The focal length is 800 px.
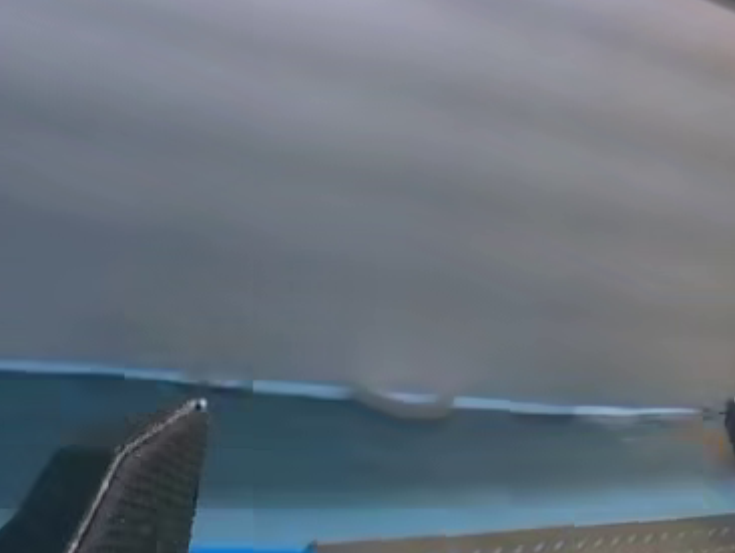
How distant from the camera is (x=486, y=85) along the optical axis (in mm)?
673

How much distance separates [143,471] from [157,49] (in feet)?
1.73

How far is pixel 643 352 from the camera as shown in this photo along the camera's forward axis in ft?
2.67

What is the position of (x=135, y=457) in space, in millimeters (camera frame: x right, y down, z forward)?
(-24, 19, 79)

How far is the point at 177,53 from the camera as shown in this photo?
0.57 metres

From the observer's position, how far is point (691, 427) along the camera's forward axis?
2.704 feet

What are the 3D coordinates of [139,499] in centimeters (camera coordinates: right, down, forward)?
(-2.3, 2.3, 7.8)

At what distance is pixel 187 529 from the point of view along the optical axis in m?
0.09

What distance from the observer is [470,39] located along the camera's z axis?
654 millimetres

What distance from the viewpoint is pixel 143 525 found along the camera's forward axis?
79 mm

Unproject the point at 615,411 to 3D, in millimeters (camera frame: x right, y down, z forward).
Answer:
(261, 143, 817)

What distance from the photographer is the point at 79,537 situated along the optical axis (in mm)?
66

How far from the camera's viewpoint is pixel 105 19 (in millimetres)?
544
